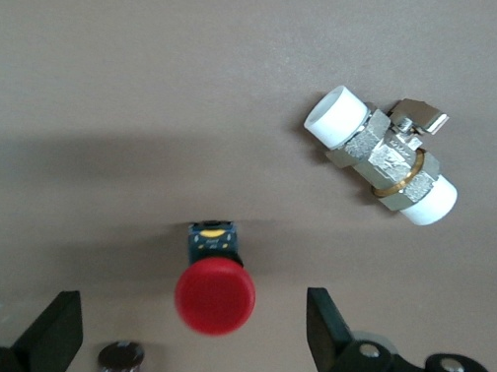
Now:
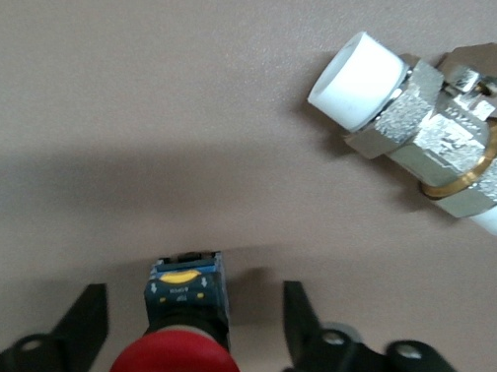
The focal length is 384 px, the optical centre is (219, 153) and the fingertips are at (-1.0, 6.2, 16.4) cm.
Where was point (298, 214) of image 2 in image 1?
[289, 200]
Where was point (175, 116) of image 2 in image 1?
[211, 126]
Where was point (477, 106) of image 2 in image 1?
[411, 141]
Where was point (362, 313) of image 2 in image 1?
[325, 272]
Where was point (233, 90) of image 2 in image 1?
[253, 111]
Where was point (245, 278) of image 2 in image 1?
[248, 240]
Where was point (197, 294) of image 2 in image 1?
[223, 245]
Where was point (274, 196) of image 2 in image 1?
[274, 187]
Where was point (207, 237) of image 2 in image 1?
[224, 211]
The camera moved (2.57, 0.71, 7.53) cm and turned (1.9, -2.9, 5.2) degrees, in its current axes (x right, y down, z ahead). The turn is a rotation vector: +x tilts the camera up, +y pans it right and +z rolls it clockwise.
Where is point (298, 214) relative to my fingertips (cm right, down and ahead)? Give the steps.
In image 1: (289, 200)
Lens distortion: small
Without the rotation = (289, 200) rotated by (-1.9, 2.9, -5.2) degrees = (314, 206)
Shift in x = 314 - 298 = 16 px
Pixels from centre = 314 - 219 = 95 px
Depth = (focal length * move right - pixels from centre * move ahead) / shift = (384 * 2.57 - 95 * 7.53) / 16 = (986.88 - 715.35) / 16 = 271.53 / 16 = 17.0 cm
Right of the camera = (x - centre x) * depth / focal length = (298 - 219) * 17.0 / 384 = 3.5 cm
Down from the camera = (y - centre y) * depth / focal length = (214 - 153) * 17.0 / 384 = 2.7 cm
From the fingertips = (right, down, depth) - fingertips = (3.5, 2.7, 17.0) - (-1.0, 6.2, 16.4) = (4.5, -3.5, 0.6) cm
Would the fingertips close on that exact spot? no
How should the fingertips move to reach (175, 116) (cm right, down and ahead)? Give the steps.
In image 1: (211, 126)
Lens distortion: small
Without the rotation = (211, 126) rotated by (-1.9, 2.9, -5.2) degrees = (229, 139)
Shift in x = 229 - 175 = 54 px
Pixels from centre = 229 - 219 = 10 px
Depth = (focal length * move right - pixels from centre * move ahead) / shift = (384 * 2.57 - 10 * 7.53) / 54 = (986.88 - 75.3) / 54 = 911.58 / 54 = 16.9 cm
Right of the camera = (x - centre x) * depth / focal length = (175 - 219) * 16.9 / 384 = -1.9 cm
Down from the camera = (y - centre y) * depth / focal length = (116 - 153) * 16.9 / 384 = -1.6 cm
From the fingertips = (right, down, depth) - fingertips = (-1.9, -1.6, 16.9) - (-1.0, 6.2, 16.4) = (-0.9, -7.8, 0.5) cm
Would the fingertips close on that exact spot? no
